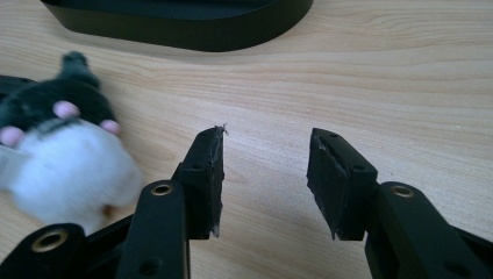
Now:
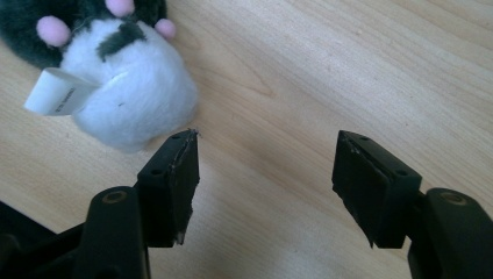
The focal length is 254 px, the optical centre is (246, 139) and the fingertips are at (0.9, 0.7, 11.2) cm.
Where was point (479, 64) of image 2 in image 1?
[431, 105]
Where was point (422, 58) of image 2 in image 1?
[375, 115]
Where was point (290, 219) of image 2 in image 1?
out of view
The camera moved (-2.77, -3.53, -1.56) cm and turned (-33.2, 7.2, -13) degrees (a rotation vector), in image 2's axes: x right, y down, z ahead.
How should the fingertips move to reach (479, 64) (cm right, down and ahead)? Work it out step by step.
Match in image 1: (431, 105)
Lens distortion: small
Without the rotation = (431, 105) rotated by (33.2, -7.2, 13) degrees = (441, -14)
Shift in y = -14 - 64 = -78 px
Pixels from centre = -14 - 139 = -153 px
Depth = (focal length * move down - pixels from centre * move ahead) / shift = (254 * (-3.53) - (-153) * (-1.56)) / (-78) = (-896.62 - 238.68) / (-78) = -1135.3 / (-78) = 14.6 cm
Right of the camera ~ 13.6 cm
Down from the camera ~ -4.3 cm
Offset = (right, down, depth) - fingertips = (13.6, -4.3, 14.6) - (0.9, 0.7, 11.2) = (12.7, -5.0, 3.4) cm
Would the fingertips close on that exact spot? no
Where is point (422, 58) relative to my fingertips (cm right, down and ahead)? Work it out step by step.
Match in image 1: (375, 115)
Lens distortion: small
Without the rotation = (375, 115) rotated by (33.2, -7.2, 13) degrees = (380, -19)
Shift in y = -19 - 58 = -77 px
Pixels from centre = -19 - 139 = -158 px
Depth = (focal length * move down - pixels from centre * move ahead) / shift = (254 * (-3.53) - (-158) * (-1.56)) / (-77) = (-896.62 - 246.48) / (-77) = -1143.1 / (-77) = 14.8 cm
Right of the camera ~ 10.4 cm
Down from the camera ~ -4.8 cm
Offset = (right, down, depth) - fingertips = (10.4, -4.8, 14.8) - (0.9, 0.7, 11.2) = (9.5, -5.5, 3.6) cm
Would the fingertips close on that exact spot? no
